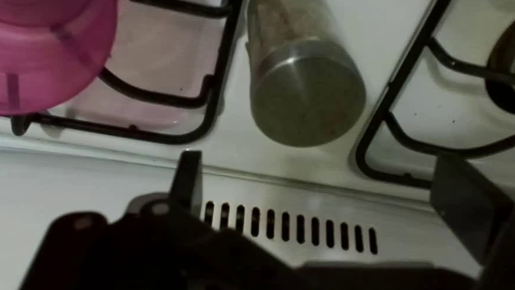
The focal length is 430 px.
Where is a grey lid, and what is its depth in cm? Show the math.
Location: (308, 89)
Endpoints: (255, 120), (355, 69)
Apparent span = sqrt((355 - 255)^2 + (120 - 69)^2) = 112 px
Actual span ≈ 4.3 cm
Depth = focal length * actual span / apparent span = 430 * 4.3 / 112 = 16.5 cm
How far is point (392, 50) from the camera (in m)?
0.258
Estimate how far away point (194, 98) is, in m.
0.252
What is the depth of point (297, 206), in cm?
31.4
